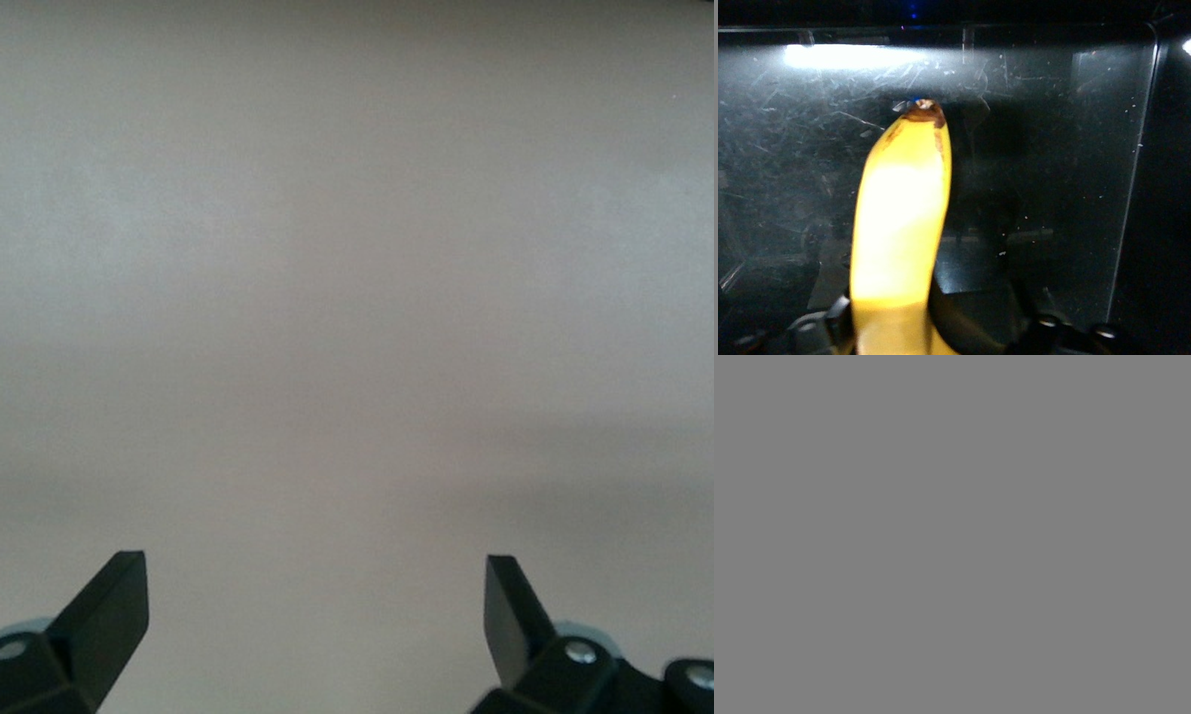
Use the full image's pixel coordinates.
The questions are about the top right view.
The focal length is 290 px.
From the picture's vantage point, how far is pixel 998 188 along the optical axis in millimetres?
145

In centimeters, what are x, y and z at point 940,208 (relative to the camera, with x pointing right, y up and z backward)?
(-0.6, -1.1, -10.8)

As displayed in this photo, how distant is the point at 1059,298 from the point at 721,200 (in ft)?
0.61

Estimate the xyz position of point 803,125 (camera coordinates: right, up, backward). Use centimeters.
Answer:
(-6.8, 2.5, -12.6)

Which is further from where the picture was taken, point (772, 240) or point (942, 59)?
point (772, 240)

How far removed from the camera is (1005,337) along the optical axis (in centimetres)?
17.8

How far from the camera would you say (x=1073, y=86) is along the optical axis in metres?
0.13

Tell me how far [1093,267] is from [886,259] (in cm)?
12.3

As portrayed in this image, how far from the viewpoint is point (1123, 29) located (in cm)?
12.2

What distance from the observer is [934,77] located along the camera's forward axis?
12.4cm

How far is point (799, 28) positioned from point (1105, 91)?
134 millimetres

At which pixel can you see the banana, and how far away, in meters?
[899, 222], 0.105 meters

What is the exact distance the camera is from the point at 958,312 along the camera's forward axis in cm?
16.1

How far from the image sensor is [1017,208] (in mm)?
149

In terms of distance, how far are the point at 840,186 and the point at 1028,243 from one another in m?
0.10

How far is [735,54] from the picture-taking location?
0.373 feet
